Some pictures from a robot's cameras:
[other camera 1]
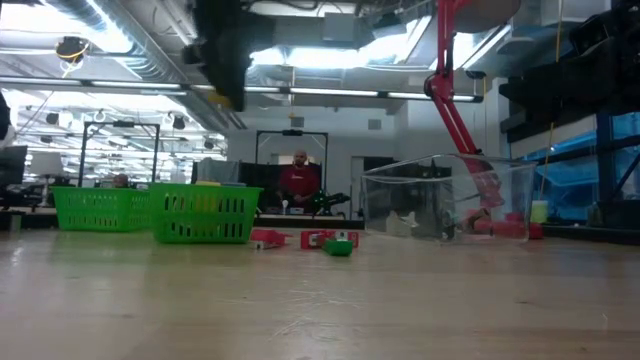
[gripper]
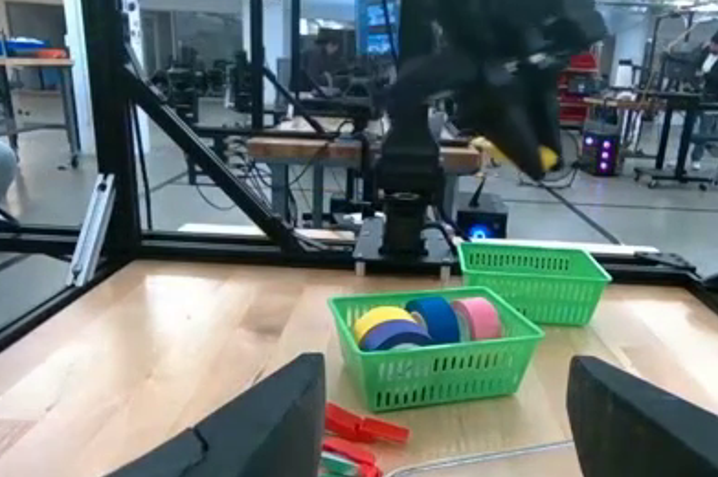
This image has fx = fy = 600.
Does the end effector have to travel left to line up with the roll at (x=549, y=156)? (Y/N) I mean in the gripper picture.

N.

